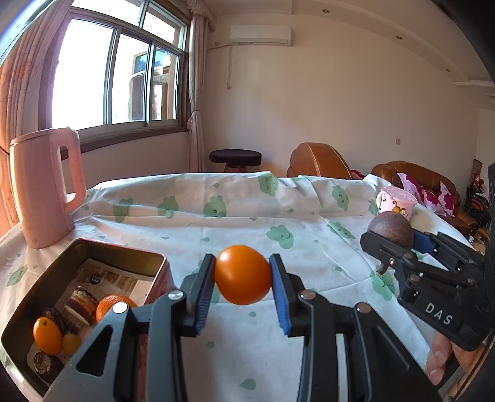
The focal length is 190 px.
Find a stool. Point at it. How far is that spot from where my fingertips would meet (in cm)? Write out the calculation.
Where the fingertips would meet: pixel (241, 260), depth ≈ 13.1 cm
Stool: pixel (235, 158), depth ≈ 194.7 cm
Ahead = object depth - fingertip depth = 194.7 - 13.1 = 181.6 cm
Right of the fingertips ≈ -6.9 cm
Down from the fingertips ≈ -60.0 cm
Total distance = √(ahead² + right² + down²) = √(181.6² + (-6.9)² + (-60.0)²) = 191.4 cm
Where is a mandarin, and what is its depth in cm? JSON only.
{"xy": [104, 306], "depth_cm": 11.8}
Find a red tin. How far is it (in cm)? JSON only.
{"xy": [156, 257], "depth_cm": 18.3}
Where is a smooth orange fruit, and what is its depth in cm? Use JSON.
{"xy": [243, 274], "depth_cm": 10.0}
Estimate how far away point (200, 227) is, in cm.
31.4
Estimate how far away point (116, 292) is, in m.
0.171
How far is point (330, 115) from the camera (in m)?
2.012
